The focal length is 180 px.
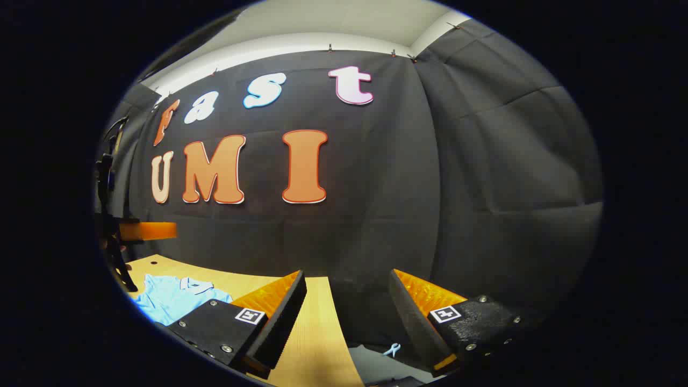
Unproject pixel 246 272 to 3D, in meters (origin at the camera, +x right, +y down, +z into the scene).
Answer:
(-0.433, 0.372, 0.603)

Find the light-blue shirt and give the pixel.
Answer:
(172, 298)

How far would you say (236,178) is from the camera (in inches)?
22.49

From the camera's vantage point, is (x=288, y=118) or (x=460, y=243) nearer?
(x=460, y=243)

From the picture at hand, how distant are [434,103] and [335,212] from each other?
66.9 centimetres

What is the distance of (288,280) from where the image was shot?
122 mm

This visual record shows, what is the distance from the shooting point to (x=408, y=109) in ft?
1.945

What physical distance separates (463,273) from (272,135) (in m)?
0.946

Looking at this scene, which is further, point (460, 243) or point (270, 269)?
point (270, 269)

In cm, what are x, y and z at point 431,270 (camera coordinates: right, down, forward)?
(35.0, 33.2, 57.7)

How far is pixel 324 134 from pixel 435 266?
740mm

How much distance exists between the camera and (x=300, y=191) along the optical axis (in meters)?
0.617

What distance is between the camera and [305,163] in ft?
2.002

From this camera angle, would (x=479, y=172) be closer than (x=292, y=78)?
Yes

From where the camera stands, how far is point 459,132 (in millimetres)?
496

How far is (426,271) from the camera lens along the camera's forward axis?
57.7 centimetres

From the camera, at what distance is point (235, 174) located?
570mm

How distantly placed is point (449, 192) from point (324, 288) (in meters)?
0.586
